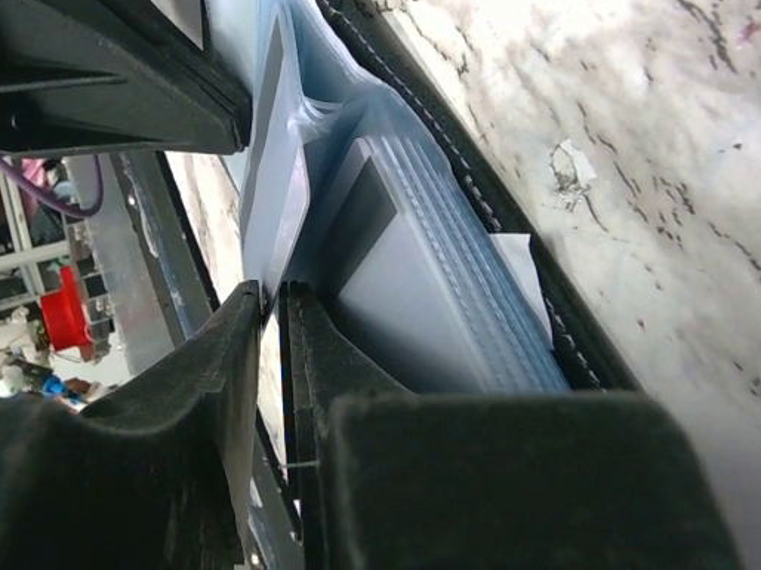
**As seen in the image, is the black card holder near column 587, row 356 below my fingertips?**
Yes.

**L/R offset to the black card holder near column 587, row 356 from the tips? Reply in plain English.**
4.9 centimeters right to line up with the black card holder.

